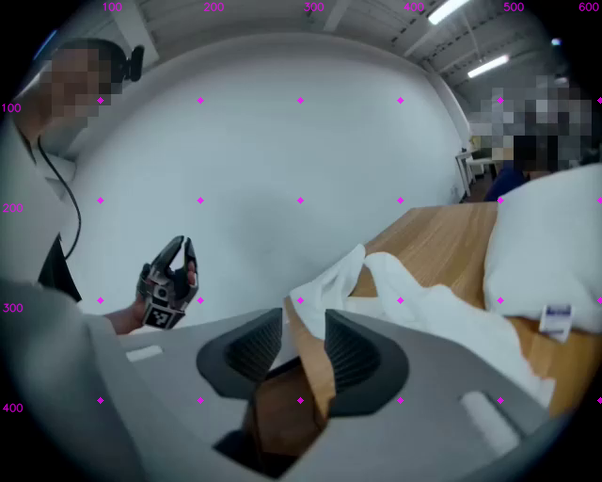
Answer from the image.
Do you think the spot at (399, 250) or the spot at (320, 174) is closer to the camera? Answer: The spot at (399, 250).
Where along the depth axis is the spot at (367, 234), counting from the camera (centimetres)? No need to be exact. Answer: 100 cm.
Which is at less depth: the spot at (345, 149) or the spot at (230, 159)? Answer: The spot at (230, 159).
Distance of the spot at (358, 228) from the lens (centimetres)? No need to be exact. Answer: 97 cm.
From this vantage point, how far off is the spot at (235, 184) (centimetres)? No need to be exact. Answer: 73 cm.
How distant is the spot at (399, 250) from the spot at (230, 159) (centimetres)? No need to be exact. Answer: 95 cm.
